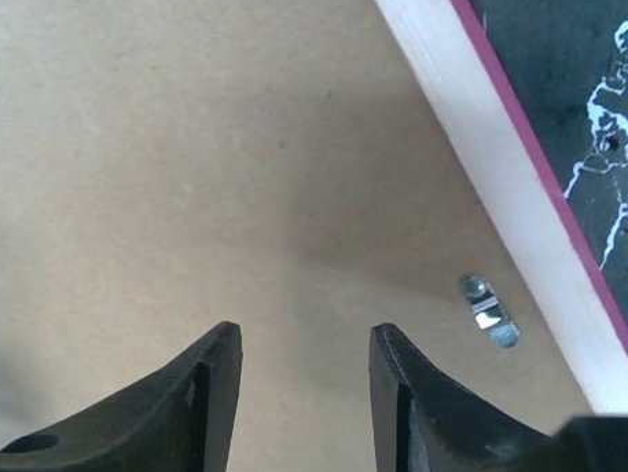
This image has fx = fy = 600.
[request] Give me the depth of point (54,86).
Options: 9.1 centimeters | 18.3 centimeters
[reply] 18.3 centimeters
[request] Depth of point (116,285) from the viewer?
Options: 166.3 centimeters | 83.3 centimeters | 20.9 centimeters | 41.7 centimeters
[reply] 20.9 centimeters
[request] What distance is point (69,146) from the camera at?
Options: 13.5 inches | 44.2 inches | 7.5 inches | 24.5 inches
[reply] 7.5 inches
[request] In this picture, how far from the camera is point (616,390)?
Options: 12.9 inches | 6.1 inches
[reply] 6.1 inches
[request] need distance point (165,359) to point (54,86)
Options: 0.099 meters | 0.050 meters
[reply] 0.099 meters
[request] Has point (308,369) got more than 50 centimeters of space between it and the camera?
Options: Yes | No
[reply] No
